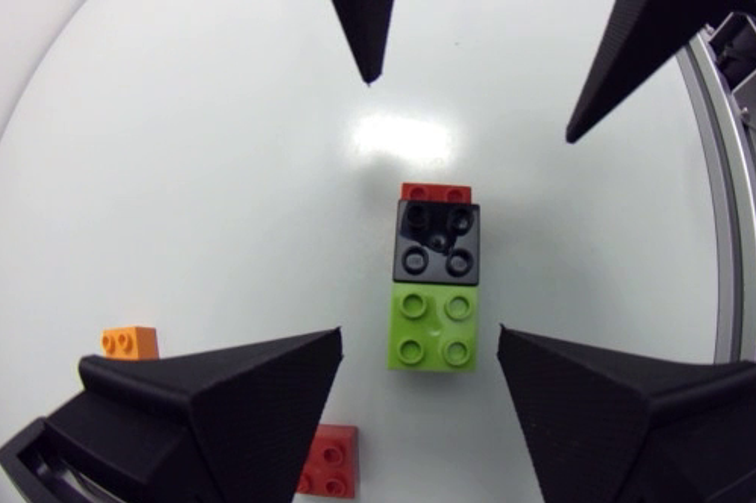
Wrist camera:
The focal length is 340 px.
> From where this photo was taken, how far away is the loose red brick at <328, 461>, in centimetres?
12.2
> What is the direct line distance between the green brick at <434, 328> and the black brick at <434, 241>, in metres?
0.031
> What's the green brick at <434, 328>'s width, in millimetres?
31
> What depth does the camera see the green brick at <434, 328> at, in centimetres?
11.9
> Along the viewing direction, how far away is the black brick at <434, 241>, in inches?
5.0
